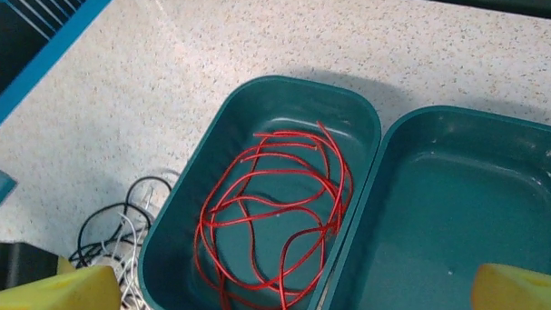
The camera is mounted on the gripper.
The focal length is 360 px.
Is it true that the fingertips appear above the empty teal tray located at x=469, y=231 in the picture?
no
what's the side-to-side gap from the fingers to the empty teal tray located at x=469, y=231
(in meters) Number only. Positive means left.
-0.158
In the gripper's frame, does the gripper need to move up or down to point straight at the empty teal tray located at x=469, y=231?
down
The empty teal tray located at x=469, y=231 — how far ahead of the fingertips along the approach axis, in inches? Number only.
7.2
